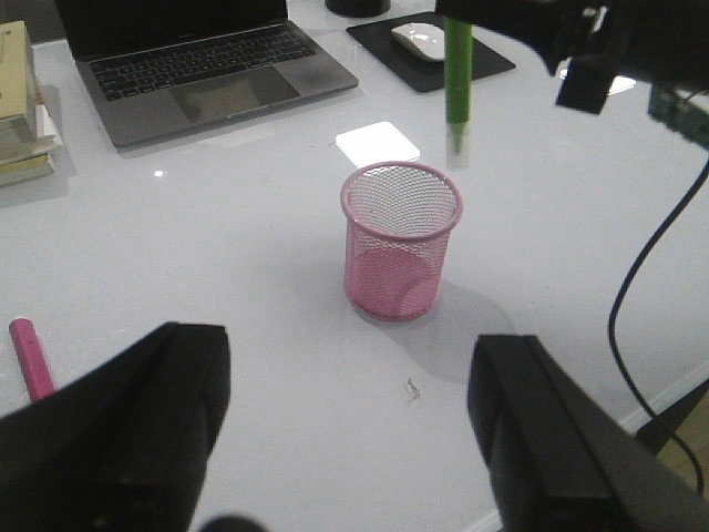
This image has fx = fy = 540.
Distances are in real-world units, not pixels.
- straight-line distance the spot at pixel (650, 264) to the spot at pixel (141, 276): 45.0 cm
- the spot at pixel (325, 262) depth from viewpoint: 48.1 cm
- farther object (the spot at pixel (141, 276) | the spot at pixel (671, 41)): the spot at pixel (141, 276)
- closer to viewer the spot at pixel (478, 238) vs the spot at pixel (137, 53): the spot at pixel (478, 238)
